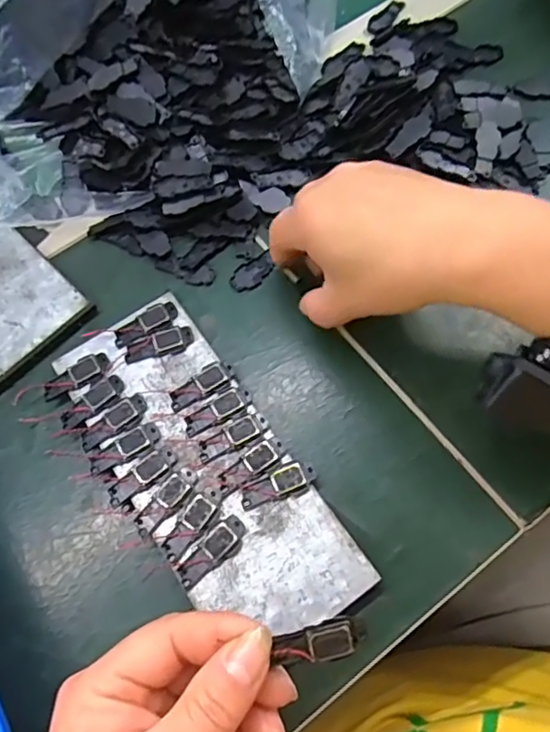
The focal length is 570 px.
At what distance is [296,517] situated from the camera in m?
0.284

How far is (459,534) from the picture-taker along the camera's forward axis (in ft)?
0.934

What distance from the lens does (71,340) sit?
334mm

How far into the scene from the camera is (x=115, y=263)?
14.20 inches

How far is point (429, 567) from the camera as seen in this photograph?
280mm

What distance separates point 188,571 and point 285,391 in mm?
106

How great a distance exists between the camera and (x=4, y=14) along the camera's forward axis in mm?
306

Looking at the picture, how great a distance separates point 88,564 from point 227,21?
385 mm

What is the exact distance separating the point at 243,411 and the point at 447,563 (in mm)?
127

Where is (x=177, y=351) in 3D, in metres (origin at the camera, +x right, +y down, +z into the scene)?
(-0.055, -0.008, 0.326)

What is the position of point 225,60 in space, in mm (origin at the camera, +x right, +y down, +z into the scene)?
(-35, -219, 410)

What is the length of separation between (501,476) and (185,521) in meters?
0.163

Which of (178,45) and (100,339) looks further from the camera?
(178,45)

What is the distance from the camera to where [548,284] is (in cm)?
22.4

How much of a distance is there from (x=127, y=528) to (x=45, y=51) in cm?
26.7

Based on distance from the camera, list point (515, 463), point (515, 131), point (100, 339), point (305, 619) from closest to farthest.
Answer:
point (305, 619)
point (515, 463)
point (100, 339)
point (515, 131)

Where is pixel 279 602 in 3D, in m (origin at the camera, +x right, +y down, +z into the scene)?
(0.002, 0.111, 0.268)

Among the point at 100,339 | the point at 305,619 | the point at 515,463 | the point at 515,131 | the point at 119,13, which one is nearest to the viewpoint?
the point at 305,619

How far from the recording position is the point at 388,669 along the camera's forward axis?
396 millimetres

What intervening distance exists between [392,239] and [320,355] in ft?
0.322

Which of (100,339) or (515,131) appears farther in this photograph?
(515,131)

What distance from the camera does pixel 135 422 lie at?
30.8cm

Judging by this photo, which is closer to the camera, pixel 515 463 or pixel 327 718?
pixel 515 463
